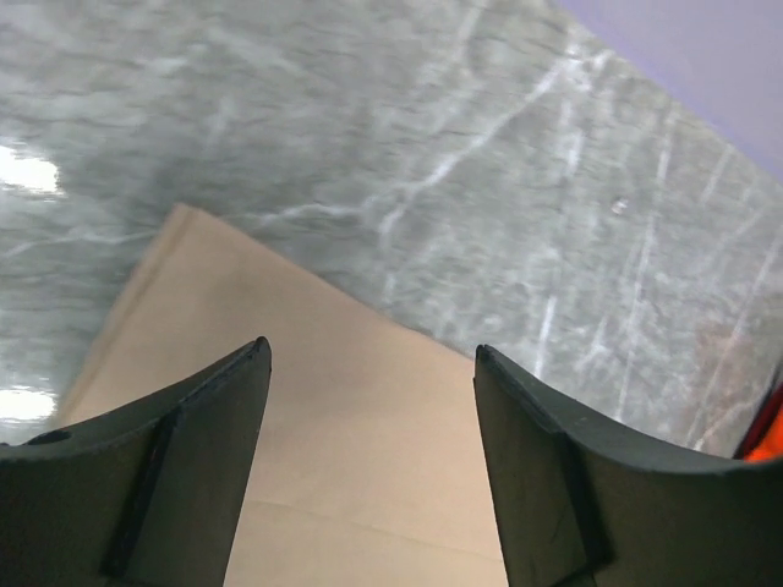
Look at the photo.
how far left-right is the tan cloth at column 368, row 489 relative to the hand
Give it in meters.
Left: 0.006 meters
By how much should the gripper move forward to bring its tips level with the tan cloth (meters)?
0.009 meters
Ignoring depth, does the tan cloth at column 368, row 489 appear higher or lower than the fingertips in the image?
Lower
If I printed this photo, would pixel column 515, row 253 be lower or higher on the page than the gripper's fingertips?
Higher
